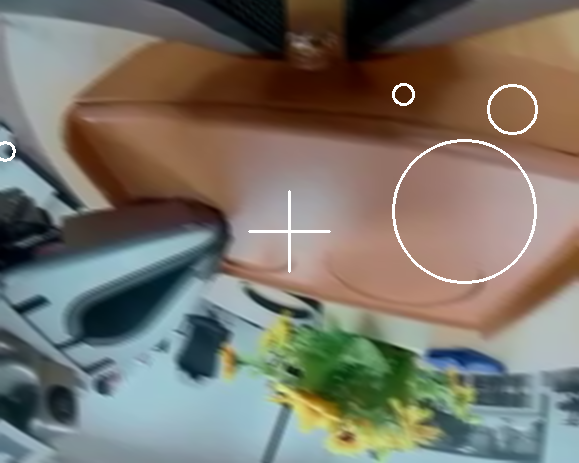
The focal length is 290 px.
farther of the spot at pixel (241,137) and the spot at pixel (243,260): the spot at pixel (243,260)
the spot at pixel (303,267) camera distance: 15.8 centimetres
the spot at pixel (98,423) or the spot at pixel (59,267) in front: the spot at pixel (59,267)
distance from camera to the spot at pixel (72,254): 10.4 centimetres
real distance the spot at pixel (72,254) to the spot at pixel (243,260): 9.5 centimetres
